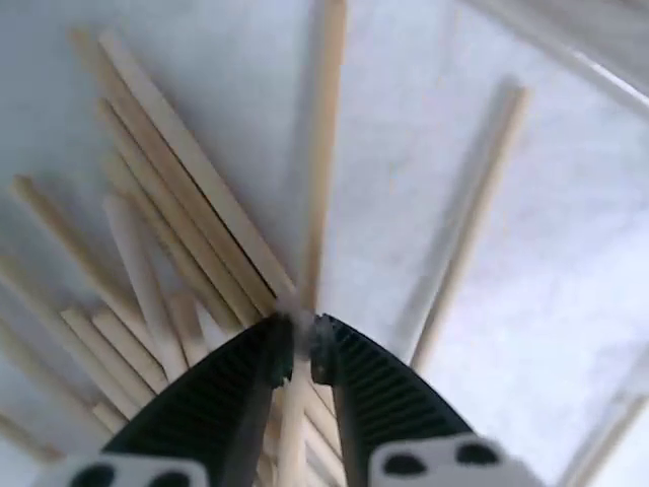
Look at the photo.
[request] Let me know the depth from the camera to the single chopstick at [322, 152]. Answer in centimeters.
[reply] 10.7 cm
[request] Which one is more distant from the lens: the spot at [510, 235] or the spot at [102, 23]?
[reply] The spot at [510, 235]
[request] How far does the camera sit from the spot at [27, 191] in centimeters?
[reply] 11.1 cm
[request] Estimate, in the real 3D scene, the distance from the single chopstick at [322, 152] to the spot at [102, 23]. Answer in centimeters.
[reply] 5.2 cm
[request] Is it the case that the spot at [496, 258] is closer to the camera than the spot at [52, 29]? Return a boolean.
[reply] False
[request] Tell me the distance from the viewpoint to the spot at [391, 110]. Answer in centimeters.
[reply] 10.2 cm
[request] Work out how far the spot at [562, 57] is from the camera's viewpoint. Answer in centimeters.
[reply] 9.7 cm
